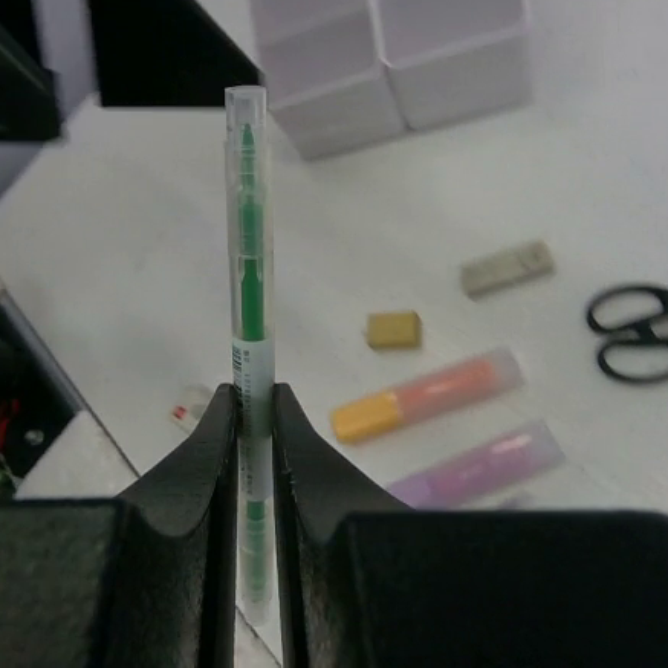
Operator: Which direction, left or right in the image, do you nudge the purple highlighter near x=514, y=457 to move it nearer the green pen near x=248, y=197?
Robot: left
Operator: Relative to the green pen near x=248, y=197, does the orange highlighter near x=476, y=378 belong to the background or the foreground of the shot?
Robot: the background
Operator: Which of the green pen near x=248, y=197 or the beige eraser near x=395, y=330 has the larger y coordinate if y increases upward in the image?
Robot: the green pen
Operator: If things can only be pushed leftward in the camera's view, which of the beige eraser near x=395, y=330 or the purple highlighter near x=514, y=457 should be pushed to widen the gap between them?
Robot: the beige eraser
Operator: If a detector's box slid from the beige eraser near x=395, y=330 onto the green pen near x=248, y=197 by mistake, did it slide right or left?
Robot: left
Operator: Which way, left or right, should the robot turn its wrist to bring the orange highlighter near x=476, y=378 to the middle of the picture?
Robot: right
